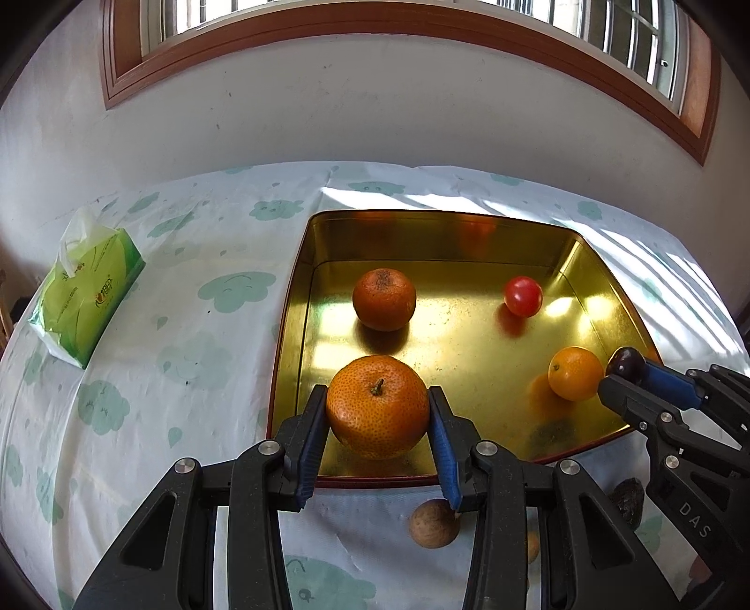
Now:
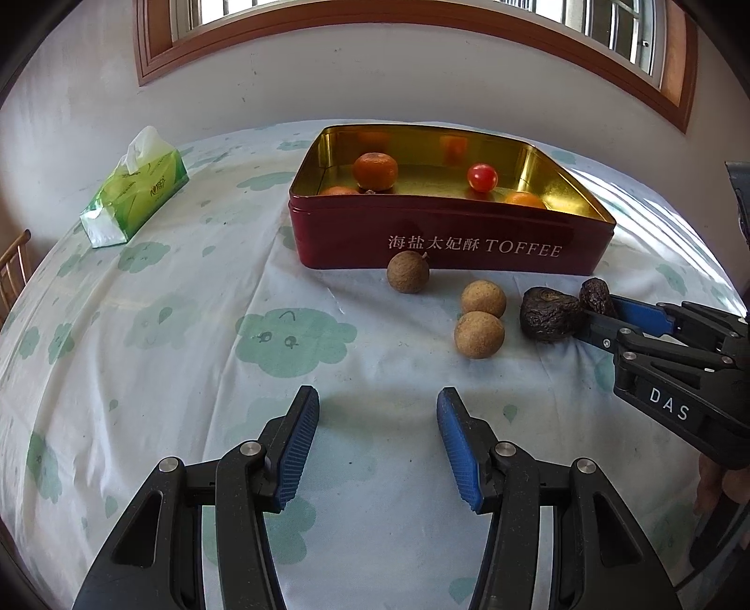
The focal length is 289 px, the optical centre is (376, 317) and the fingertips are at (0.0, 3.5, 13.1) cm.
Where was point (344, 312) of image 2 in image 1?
[361, 568]
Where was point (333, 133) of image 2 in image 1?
[325, 221]
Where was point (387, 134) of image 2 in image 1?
[392, 219]
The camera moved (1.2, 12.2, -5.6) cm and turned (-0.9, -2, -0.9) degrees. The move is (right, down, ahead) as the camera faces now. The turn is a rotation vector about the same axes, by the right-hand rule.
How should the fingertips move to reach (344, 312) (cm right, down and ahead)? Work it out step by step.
In image 1: (361, 568)
Lens distortion: too large to triangulate
Estimated depth ~ 15.9 cm
Right of the camera = (x - centre x) * depth / focal length = (344 - 376) * 15.9 / 289 = -1.8 cm
Down from the camera = (y - centre y) * depth / focal length = (312 - 317) * 15.9 / 289 = -0.3 cm
From the fingertips = (right, down, depth) - fingertips = (-1.8, -0.3, 15.9) - (0.0, 3.5, 13.1) = (-1.8, -3.8, 2.8) cm
Between the fingers? no
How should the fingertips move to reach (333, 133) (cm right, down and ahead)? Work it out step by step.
In image 1: (325, 221)
Lens distortion: too large to triangulate
Estimated depth ~ 25.8 cm
Right of the camera ~ -4.5 cm
Down from the camera ~ -19.5 cm
From the fingertips = (right, down, depth) - fingertips = (-4.5, -19.5, 25.8) - (0.0, 3.5, 13.1) = (-4.5, -23.0, 12.7) cm
Between the fingers? no
